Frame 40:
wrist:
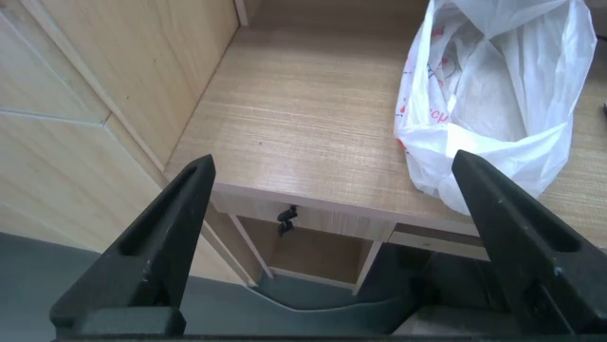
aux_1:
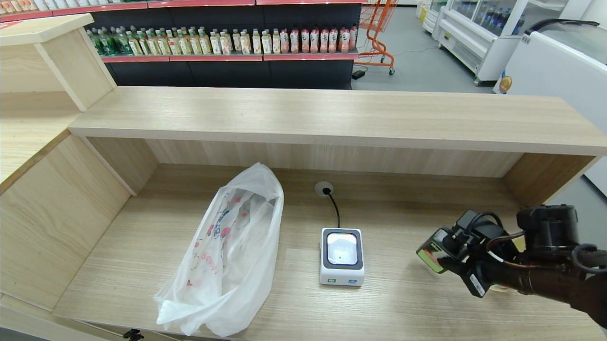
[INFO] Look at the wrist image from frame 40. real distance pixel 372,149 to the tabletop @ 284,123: 5.0 inches.
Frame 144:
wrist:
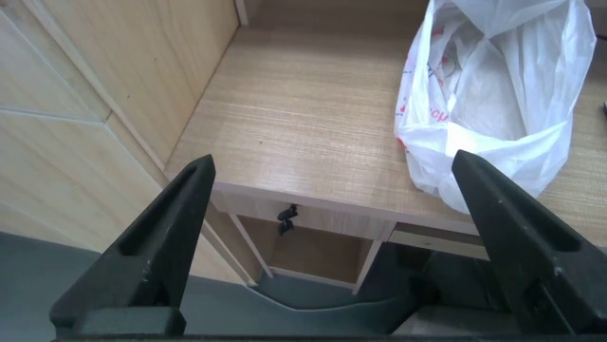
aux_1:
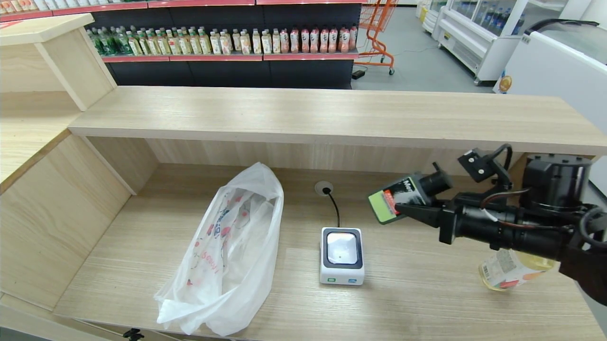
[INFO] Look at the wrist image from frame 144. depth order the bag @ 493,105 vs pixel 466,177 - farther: The bag @ 493,105.
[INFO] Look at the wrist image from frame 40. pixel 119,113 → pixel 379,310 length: 34.7 inches.
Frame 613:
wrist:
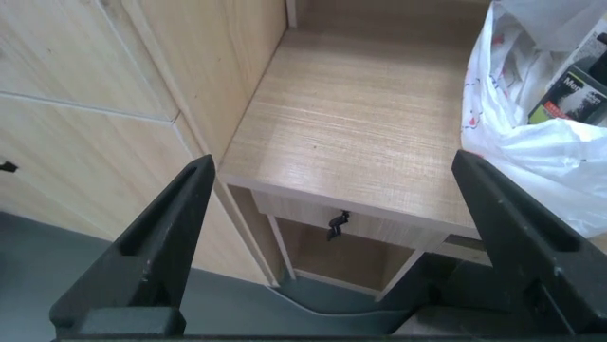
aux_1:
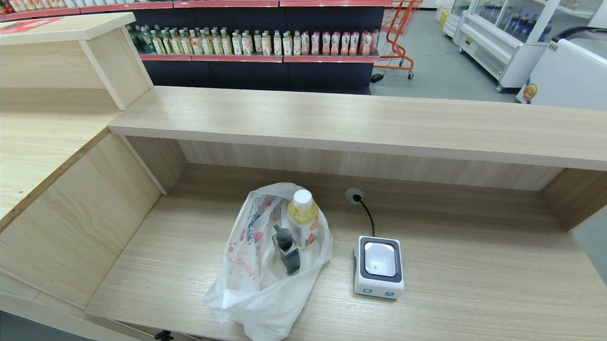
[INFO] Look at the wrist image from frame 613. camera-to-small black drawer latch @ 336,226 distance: 16.5 inches.
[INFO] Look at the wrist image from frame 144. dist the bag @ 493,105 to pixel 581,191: 5.9 inches.
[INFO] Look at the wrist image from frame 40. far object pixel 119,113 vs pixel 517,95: Pixel 517,95.
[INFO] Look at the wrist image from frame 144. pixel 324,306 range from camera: 37.6 inches.
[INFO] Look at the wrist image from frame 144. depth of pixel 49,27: 9.4 inches.
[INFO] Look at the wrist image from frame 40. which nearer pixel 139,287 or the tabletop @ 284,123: Pixel 139,287.
